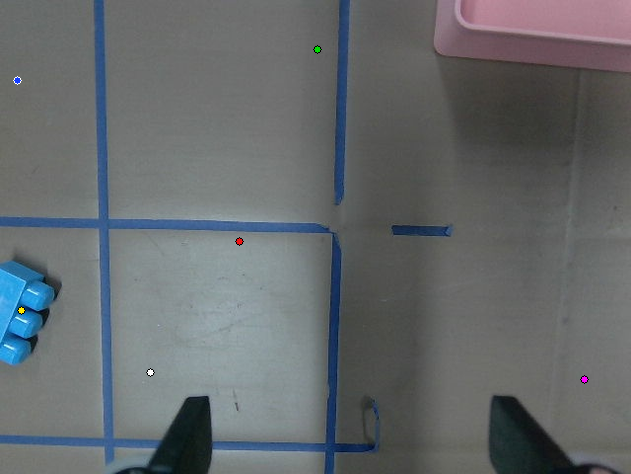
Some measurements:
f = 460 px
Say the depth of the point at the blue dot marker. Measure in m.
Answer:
I'd estimate 0.455 m.
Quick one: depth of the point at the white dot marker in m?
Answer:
Looks like 0.489 m.
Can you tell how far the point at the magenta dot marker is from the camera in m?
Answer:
Close to 0.492 m.
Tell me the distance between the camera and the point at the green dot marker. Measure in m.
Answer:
I'd say 0.453 m.
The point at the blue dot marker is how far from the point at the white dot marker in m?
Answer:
Best guess: 0.327 m.
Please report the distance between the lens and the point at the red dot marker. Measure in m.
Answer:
Depth: 0.474 m.
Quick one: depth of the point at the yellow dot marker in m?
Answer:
Roughly 0.458 m from the viewpoint.
